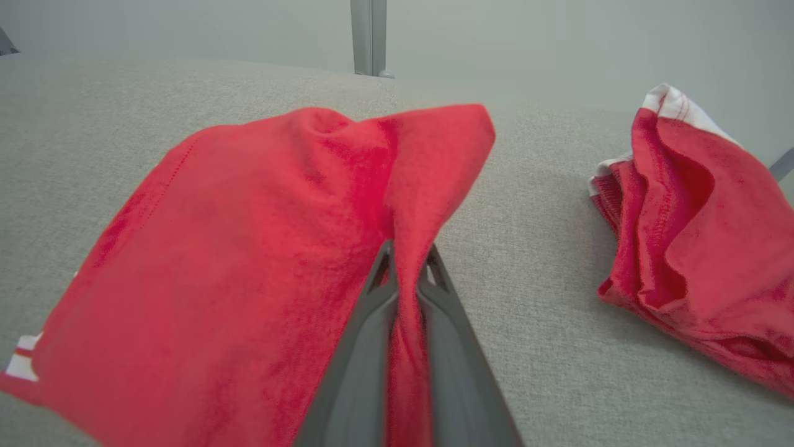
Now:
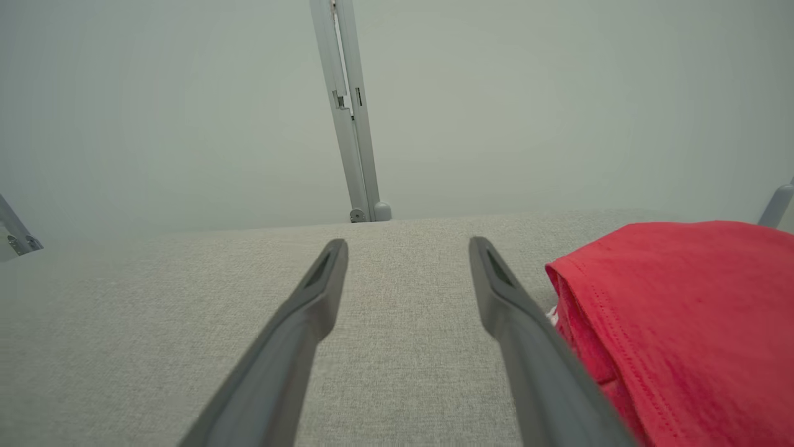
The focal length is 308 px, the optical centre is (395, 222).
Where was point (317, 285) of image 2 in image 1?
on the gripper
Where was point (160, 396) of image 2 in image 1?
[140, 173]
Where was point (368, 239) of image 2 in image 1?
[360, 86]
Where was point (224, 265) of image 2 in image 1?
[210, 83]
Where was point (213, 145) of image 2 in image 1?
out of view
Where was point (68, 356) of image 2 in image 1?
[54, 135]
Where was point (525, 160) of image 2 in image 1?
[548, 51]
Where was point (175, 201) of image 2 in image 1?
[166, 29]
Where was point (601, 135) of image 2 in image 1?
[638, 39]
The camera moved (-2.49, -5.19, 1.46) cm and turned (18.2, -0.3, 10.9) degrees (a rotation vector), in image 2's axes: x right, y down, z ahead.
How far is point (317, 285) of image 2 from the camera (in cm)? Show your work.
Same point in image 1: it moves with the camera, so can't triangulate
Depth by eye ≈ 8.8 cm
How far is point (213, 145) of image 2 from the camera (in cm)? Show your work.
Same point in image 1: out of view, so can't triangulate
Depth by eye ≈ 69.0 cm
